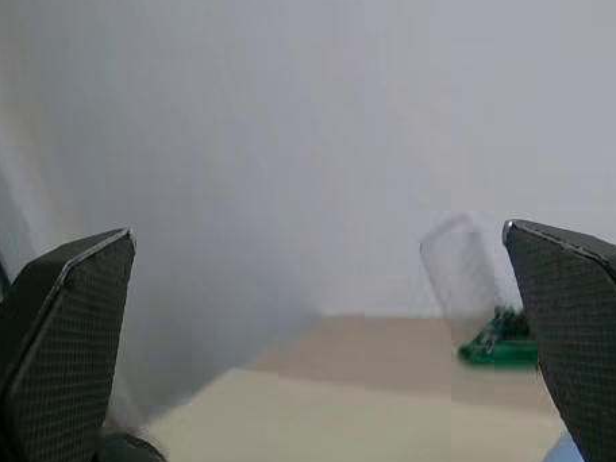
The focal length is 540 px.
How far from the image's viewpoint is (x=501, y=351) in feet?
2.039

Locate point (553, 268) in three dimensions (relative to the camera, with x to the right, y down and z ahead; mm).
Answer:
(39, 6, 87)

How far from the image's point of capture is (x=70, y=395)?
2.71 inches

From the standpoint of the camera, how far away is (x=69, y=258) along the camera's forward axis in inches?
2.91

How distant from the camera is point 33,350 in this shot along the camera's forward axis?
2.37 inches

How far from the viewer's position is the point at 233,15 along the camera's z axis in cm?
84.5

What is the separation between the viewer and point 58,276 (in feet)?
0.227

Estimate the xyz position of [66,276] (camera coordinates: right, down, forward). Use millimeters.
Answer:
(-32, 6, 70)

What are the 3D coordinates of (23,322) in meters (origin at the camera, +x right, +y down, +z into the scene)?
(-0.034, 0.011, 0.062)

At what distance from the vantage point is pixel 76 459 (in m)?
0.070

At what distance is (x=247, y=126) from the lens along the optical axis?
912 mm

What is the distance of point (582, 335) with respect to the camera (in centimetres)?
8.0
